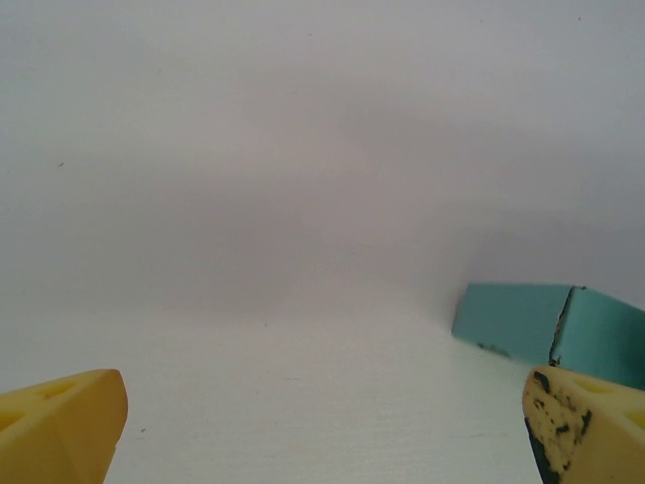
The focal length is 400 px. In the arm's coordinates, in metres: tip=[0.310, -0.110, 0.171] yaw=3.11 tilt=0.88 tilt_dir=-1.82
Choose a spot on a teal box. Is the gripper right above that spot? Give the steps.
Teal box: at (574, 328)
Going straight down, the gripper lands at: (260, 399)
Offset right in the image ≈ 0.137 m
Offset up in the image ≈ 0.031 m
Image right, in the arm's axes = (cos(yaw), sin(yaw)) = (cos(3.11), sin(3.11)) = (-1.000, 0.032)
Image up, in the arm's axes = (-sin(yaw), cos(yaw)) = (-0.032, -1.000)
Move = offset right × image right + offset up × image up = 0.137 × (-1.000, 0.032) + 0.031 × (-0.032, -1.000) = (-0.138, -0.027) m
Target = tip + move = (0.310, -0.110) + (-0.138, -0.027) = (0.172, -0.137) m
Length of the move = √((-0.138)² + (-0.027)²) = 0.141 m
Lined up (within 0.02 m)? 0.141 ≥ 0.02, so no
